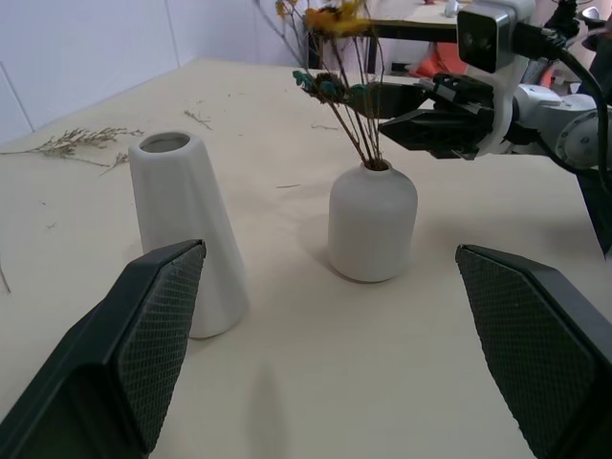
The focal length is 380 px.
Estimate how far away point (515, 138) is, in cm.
30.8
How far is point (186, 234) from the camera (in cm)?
22.9
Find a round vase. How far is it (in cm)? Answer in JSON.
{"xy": [373, 203], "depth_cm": 27.7}
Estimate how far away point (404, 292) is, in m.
0.32
